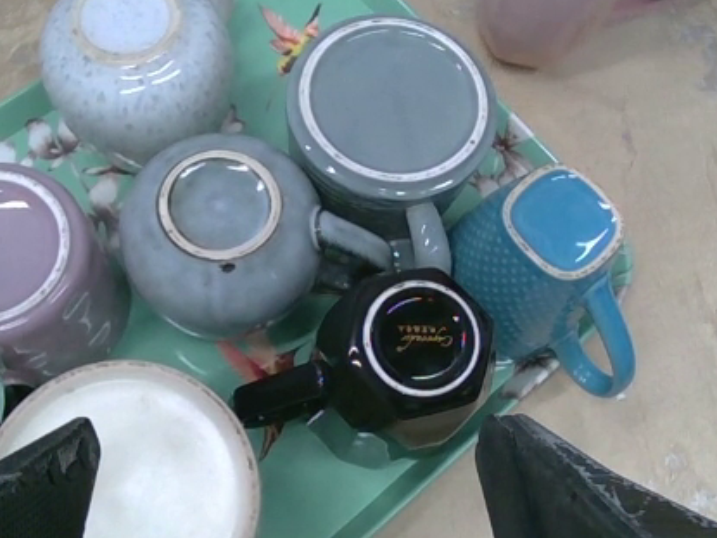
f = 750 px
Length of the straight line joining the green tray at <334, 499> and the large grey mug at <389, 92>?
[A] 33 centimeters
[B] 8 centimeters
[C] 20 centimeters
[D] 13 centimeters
C
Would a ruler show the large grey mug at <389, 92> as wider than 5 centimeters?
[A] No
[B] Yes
B
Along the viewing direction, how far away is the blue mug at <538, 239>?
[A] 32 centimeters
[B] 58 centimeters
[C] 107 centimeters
A
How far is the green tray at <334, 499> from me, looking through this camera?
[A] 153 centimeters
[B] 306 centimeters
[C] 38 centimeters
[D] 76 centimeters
C
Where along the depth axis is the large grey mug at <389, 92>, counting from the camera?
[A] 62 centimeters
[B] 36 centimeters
B
